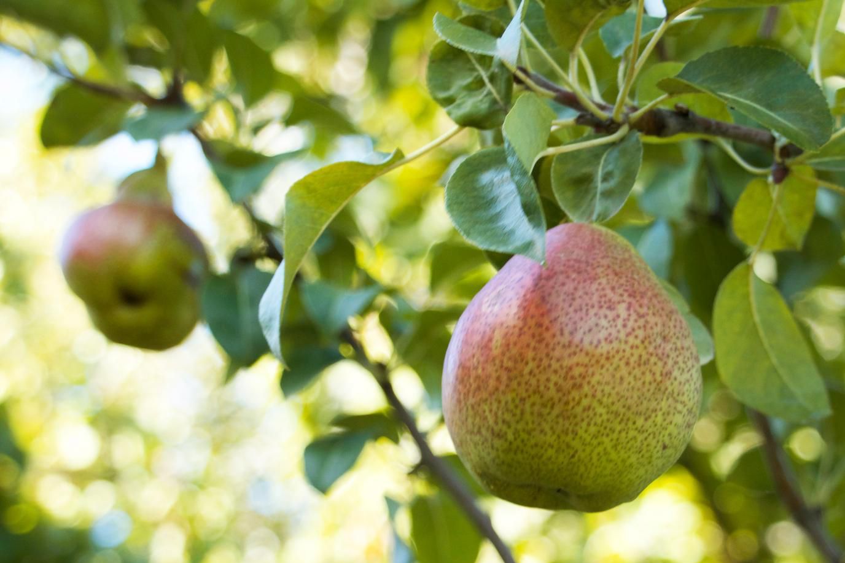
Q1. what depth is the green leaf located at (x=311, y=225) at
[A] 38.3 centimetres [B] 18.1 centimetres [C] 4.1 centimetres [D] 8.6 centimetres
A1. A

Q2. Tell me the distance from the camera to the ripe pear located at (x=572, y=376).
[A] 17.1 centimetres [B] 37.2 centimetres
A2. B

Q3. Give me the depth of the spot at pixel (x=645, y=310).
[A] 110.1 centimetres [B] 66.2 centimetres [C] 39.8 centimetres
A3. C

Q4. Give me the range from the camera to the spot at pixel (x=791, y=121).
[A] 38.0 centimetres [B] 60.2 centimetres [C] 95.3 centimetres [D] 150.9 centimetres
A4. A

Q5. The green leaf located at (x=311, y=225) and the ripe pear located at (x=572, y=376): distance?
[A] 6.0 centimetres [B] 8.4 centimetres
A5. B

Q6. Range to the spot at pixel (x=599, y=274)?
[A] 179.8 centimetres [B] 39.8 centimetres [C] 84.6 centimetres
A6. B

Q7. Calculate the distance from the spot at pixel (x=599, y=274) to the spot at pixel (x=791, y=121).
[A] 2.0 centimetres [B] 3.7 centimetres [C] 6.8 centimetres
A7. C

